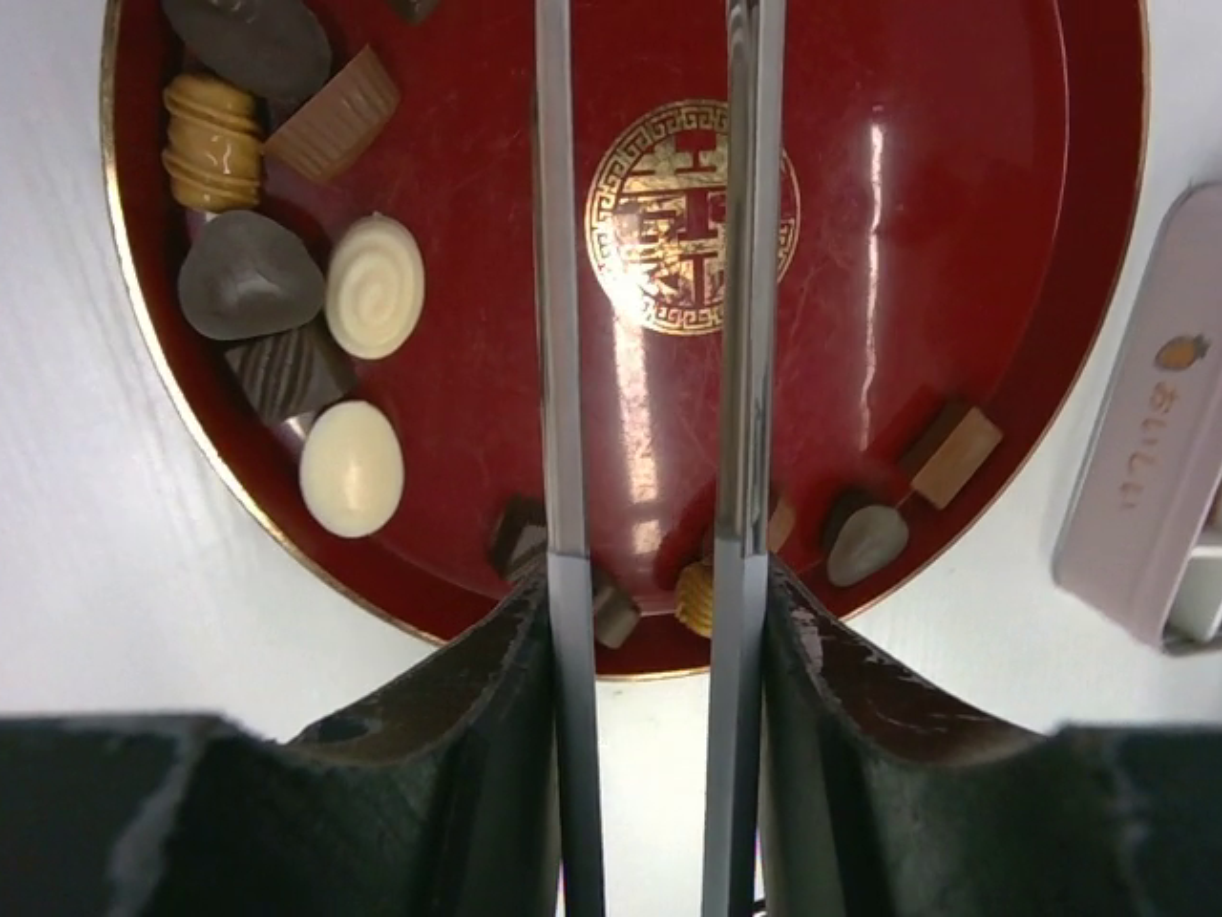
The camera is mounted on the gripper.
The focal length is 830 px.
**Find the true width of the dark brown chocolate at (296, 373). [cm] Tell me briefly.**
Looks like 2.6 centimetres.

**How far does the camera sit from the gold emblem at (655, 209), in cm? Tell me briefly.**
Looks like 24.8 centimetres.

